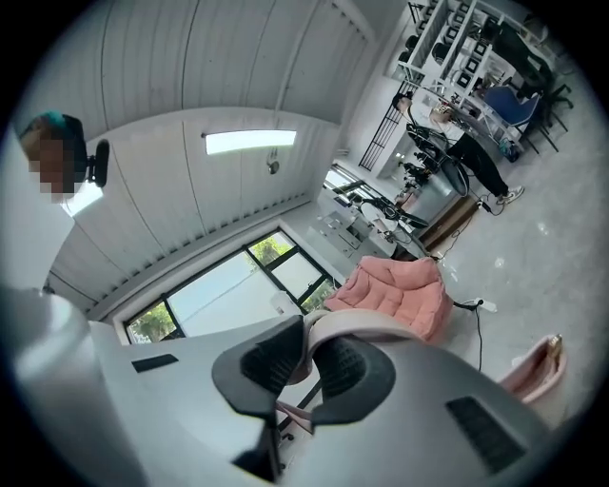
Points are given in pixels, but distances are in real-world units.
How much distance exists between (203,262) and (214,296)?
63.5 centimetres

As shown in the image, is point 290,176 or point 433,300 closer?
point 433,300

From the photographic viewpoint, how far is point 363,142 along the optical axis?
5040 mm

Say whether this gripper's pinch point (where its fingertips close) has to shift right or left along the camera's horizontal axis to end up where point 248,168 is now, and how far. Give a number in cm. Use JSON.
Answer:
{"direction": "left", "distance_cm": 94.4}

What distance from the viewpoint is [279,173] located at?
2.666 m

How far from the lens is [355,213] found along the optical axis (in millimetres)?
4303

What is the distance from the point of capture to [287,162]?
8.503 ft

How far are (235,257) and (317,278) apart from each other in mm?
1762

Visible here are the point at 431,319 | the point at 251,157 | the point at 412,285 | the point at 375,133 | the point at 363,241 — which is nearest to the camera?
the point at 431,319

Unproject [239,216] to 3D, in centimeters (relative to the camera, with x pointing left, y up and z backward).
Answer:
(135.6, 59.9, -267.2)

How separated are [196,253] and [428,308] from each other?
3.066 m

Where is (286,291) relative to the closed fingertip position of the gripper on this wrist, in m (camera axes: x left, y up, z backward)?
(0.382, -0.796, -2.518)

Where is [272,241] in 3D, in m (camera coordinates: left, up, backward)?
(0.799, 0.123, -3.232)

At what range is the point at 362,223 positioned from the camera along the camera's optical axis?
327.1 centimetres

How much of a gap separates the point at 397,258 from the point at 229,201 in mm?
3583

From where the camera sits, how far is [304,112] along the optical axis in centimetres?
191.3

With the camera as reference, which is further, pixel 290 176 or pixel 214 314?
pixel 290 176

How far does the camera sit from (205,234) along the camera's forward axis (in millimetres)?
2278

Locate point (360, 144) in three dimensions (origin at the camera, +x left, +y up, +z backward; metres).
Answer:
(-2.227, 4.351, -5.156)

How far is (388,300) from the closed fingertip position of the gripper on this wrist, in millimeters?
1288

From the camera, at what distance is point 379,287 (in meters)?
1.217

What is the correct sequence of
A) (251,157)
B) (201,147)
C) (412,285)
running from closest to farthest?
(412,285) < (201,147) < (251,157)

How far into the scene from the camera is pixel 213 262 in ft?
8.155

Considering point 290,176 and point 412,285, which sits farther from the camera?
point 290,176

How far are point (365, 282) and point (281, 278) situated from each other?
183.2 cm

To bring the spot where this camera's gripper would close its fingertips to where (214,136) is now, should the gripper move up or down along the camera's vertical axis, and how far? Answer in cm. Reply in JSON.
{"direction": "up", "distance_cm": 113.6}

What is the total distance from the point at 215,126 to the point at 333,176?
5.340 metres
